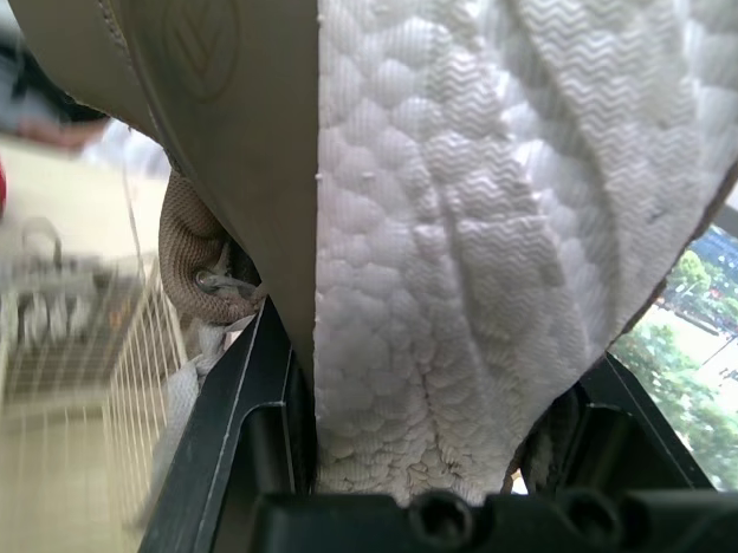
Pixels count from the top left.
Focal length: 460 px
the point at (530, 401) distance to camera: 6.3 centimetres.
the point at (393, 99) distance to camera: 6.4 centimetres.
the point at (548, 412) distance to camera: 6.8 centimetres.
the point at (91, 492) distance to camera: 32.7 centimetres.
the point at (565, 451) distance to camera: 6.5 centimetres.
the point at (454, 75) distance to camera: 6.1 centimetres.
